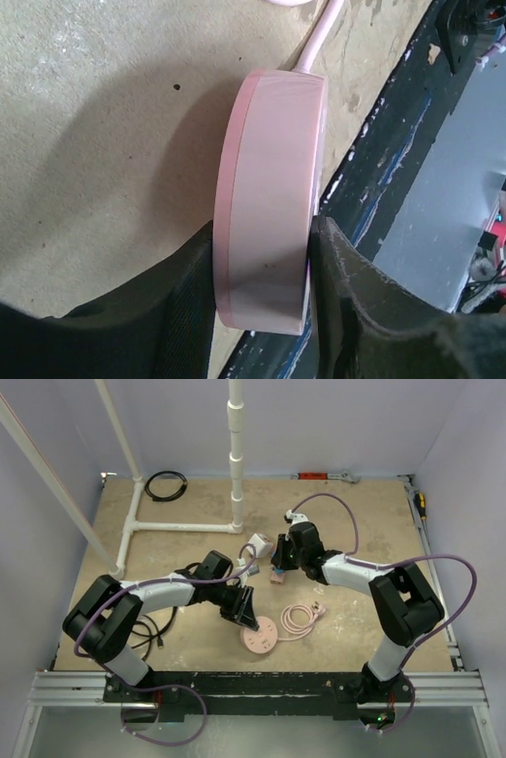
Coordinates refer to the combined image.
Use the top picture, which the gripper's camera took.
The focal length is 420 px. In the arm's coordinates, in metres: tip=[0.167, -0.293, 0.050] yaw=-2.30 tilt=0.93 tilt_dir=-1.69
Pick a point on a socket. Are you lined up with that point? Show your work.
Socket: pixel (269, 201)
Spot straight below the gripper: (189, 184)
Offset right in the picture ≈ -0.017 m (as if seen from straight overhead; perspective puts the point's pixel right of the landing spot)
Offset up in the picture ≈ 0.021 m (as if seen from straight overhead; perspective puts the point's pixel below the landing spot)
Picture right, in the arm's axes = (cos(yaw), sin(yaw)) = (cos(-2.30), sin(-2.30)) = (-0.666, -0.746)
Picture up, in the arm's axes = (-sin(yaw), cos(yaw)) = (0.746, -0.666)
Move = offset right * picture right + offset up * picture up = -0.017 * (-0.666, -0.746) + 0.021 * (0.746, -0.666) = (0.027, -0.001) m
New position = tip + move = (0.167, -0.293) + (0.027, -0.001) = (0.194, -0.294) m
Distance to move = sqrt(0.027^2 + (-0.001)^2) = 0.027 m
Lined up (within 0.02 m)? 0.027 >= 0.02, so no
